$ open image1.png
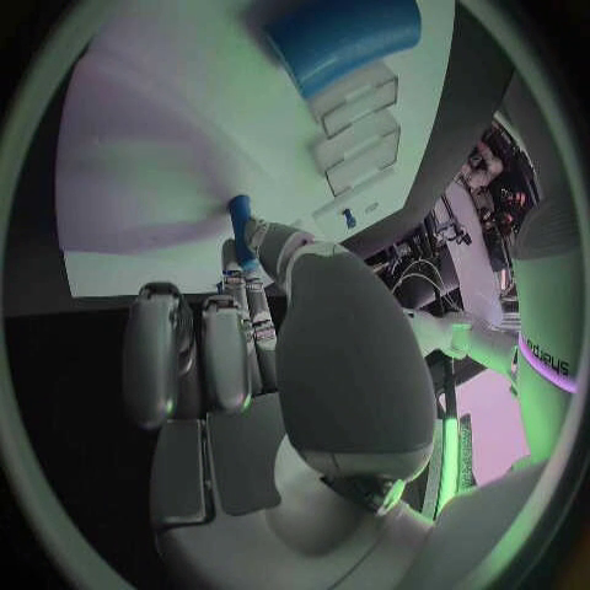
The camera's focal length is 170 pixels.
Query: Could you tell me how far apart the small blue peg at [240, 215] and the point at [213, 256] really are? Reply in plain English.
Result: Close to 9.6 cm.
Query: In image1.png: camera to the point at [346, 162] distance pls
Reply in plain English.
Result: It's roughly 10.9 cm from the lens.
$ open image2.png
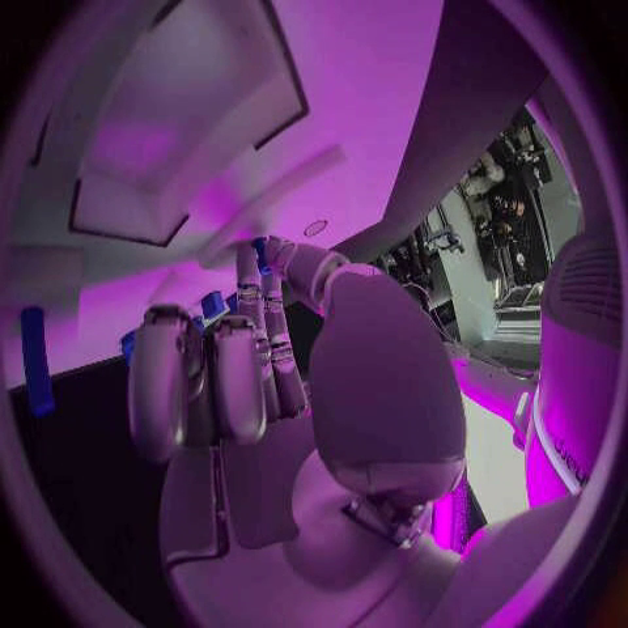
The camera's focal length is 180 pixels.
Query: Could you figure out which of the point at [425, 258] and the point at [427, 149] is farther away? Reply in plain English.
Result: The point at [425, 258] is the farther one.
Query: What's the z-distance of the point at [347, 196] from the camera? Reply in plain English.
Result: Maybe 12.9 cm.
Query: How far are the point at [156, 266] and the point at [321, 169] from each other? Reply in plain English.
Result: Somewhere around 11.1 cm.
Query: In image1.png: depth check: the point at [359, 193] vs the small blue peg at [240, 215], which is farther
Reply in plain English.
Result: The point at [359, 193] is further away.
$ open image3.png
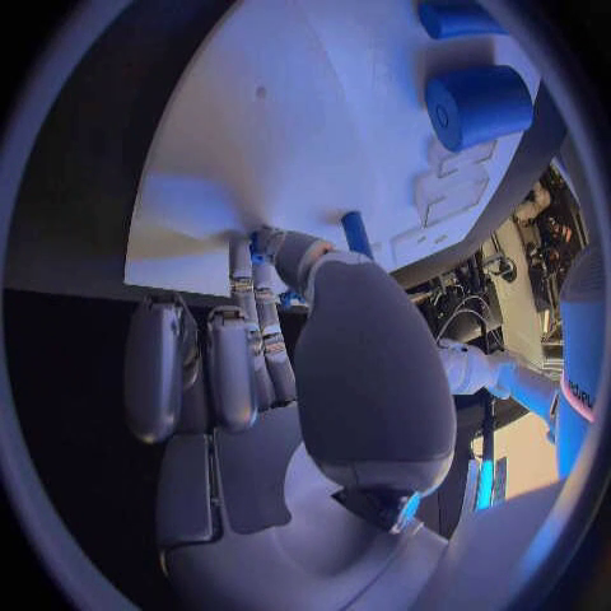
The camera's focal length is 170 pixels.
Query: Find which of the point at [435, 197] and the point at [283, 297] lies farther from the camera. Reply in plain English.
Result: The point at [283, 297] is the more distant one.
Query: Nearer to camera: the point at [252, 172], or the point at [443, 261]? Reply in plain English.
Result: The point at [252, 172] is closer to the camera.
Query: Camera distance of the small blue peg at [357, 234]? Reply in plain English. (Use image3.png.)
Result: Approximately 11.6 cm.
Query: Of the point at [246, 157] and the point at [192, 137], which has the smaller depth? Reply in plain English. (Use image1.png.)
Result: The point at [192, 137], by the look of it.
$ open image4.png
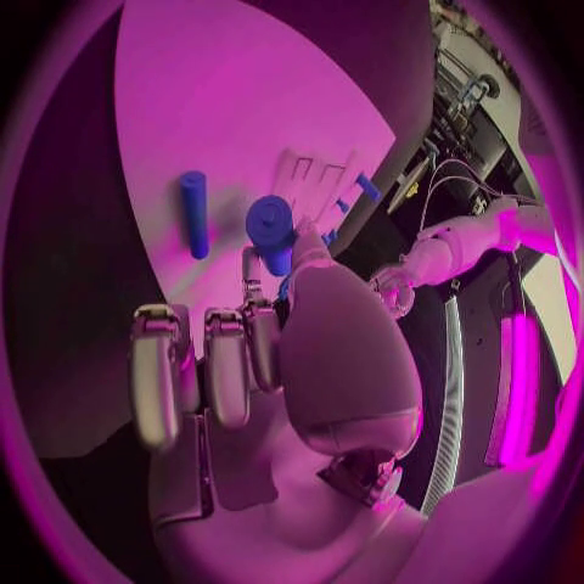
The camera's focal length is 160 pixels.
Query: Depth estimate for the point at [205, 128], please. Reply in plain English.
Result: About 6.2 cm.
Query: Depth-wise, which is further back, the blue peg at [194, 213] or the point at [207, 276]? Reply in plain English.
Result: That would be the point at [207, 276].
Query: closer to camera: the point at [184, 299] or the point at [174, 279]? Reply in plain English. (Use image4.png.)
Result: That's the point at [174, 279].
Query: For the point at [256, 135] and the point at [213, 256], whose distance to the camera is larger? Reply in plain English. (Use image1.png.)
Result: The point at [213, 256].
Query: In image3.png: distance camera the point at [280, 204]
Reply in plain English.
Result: 11.1 cm, roughly.
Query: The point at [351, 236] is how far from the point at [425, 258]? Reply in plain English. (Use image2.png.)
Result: Roughly 45.6 cm.
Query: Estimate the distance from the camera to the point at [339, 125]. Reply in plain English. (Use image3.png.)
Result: The point at [339, 125] sits about 6.9 cm away.
